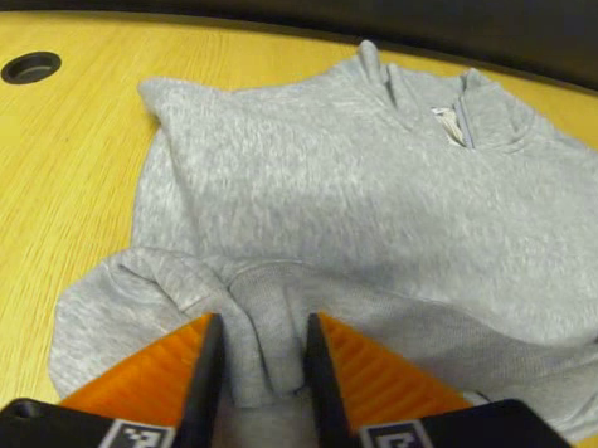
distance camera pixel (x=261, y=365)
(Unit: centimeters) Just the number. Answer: 14.2
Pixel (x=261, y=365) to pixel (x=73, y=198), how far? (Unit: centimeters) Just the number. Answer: 13.7
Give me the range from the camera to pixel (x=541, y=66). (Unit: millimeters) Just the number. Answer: 380
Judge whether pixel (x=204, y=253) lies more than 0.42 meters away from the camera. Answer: No
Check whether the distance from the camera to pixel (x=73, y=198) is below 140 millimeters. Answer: No
